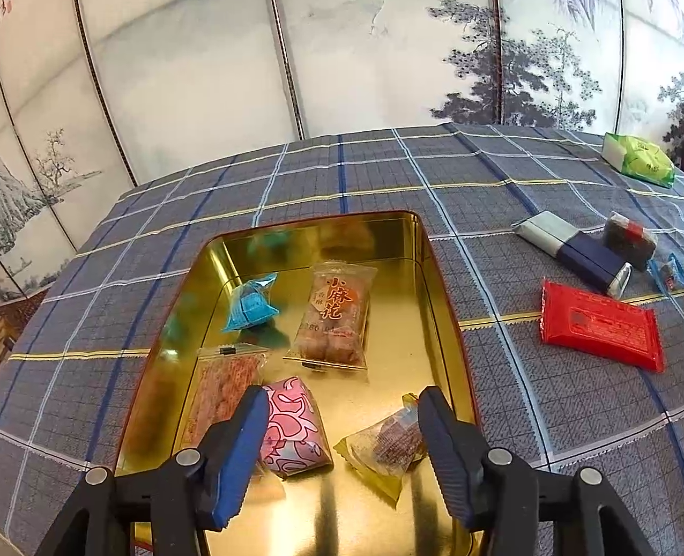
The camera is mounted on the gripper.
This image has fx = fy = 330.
camera to the pink patterned packet at (295, 427) distance pls
Round it. Spell it out. Six inches
I want the one farther from the camera, the blue packet at (250, 302) or the yellow-wrapped brown cake at (383, 443). The blue packet
Looking at this photo, what's the depth of the red flat pack at (600, 324)? Round it. Spell it out. Seven inches
